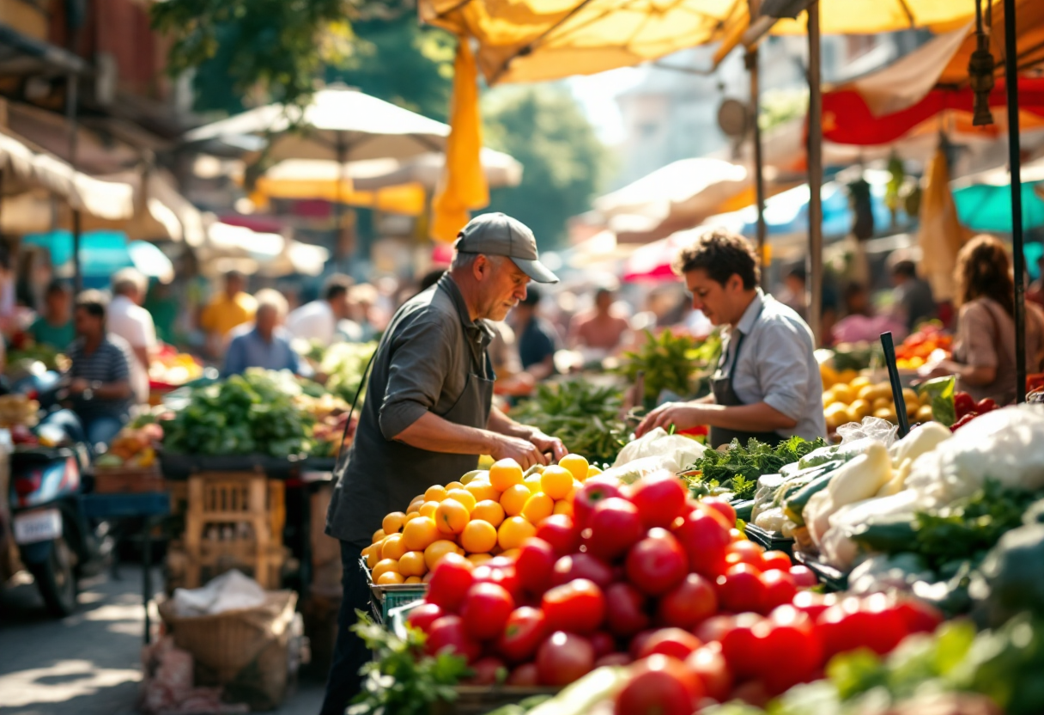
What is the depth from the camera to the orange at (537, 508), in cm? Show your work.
Edges: (550, 496), (527, 519)
Real span parallel to the image plane ≈ 10.7 cm
Span in the image = √((550 − 527)² + (519 − 496)²) = 33 px
Focal length ≈ 1060 px
Distance from the camera = focal length × real span ÷ span in the image = 1060 × 10.7 ÷ 33 = 343.7 cm
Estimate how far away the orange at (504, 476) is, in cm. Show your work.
Edges: (489, 475), (523, 475)
Real span parallel to the image plane ≈ 11.7 cm
Span in the image = 523 − 489 = 34 px
Distance from the camera = focal length × real span ÷ span in the image = 1060 × 11.7 ÷ 34 = 364.8 cm
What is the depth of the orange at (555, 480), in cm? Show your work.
Edges: (557, 465), (557, 500)
Real span parallel to the image plane ≈ 11.6 cm
Span in the image = 500 − 465 = 35 px
Distance from the camera = focal length × real span ÷ span in the image = 1060 × 11.6 ÷ 35 = 351.3 cm
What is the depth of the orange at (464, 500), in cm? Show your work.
Edges: (448, 490), (474, 506)
Real span parallel to the image plane ≈ 10.6 cm
Span in the image = √((474 − 448)² + (506 − 490)²) = 31 px
Distance from the camera = focal length × real span ÷ span in the image = 1060 × 10.6 ÷ 31 = 362.5 cm
